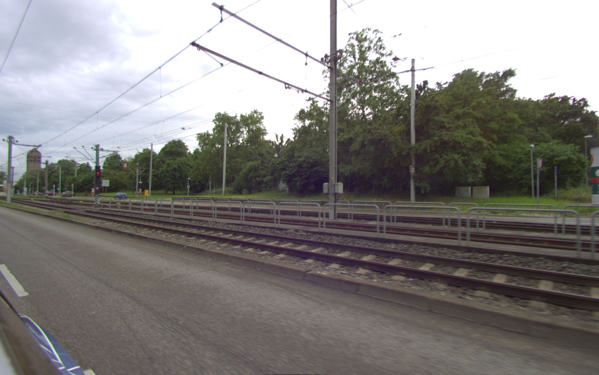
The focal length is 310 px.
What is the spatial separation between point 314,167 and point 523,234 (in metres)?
23.5

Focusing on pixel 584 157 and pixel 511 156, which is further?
pixel 511 156

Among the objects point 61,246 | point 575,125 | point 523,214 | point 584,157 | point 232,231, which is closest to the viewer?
point 61,246

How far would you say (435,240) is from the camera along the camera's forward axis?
25.3ft

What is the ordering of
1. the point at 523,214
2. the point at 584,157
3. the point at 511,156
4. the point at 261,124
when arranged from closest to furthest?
the point at 523,214
the point at 584,157
the point at 511,156
the point at 261,124

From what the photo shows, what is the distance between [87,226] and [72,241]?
13.6ft

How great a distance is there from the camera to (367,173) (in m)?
30.3

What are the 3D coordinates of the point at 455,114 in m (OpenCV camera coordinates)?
(13.46, -5.89, 26.18)

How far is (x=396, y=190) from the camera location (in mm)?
27442

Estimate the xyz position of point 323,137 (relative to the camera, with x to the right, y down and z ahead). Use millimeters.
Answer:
(3693, -6069, 39308)

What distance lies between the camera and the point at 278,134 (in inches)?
1661

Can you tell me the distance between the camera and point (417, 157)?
26.1 m

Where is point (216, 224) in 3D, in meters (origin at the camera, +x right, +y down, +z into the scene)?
(-3.42, 1.61, 13.64)

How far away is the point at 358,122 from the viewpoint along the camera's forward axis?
110 ft

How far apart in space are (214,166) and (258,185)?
9.29 m

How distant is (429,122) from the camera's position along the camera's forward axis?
24498 millimetres

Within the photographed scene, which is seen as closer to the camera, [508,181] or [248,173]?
[508,181]

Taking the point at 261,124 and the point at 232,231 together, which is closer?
the point at 232,231

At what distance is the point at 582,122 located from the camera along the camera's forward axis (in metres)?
39.1

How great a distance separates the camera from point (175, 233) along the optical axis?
10.0 metres

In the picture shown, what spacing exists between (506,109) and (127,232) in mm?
35367

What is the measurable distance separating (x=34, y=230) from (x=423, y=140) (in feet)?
79.1

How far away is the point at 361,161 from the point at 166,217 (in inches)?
663
